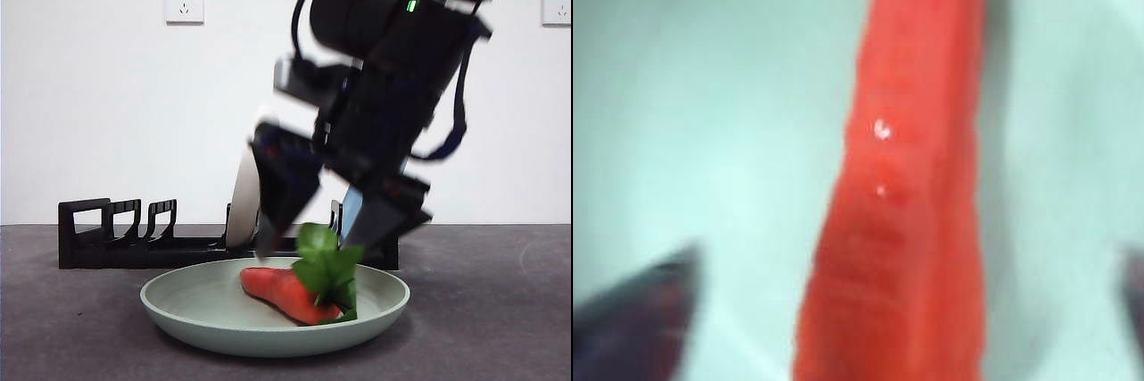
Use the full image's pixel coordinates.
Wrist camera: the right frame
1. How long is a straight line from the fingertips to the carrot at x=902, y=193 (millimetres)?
13 millimetres.
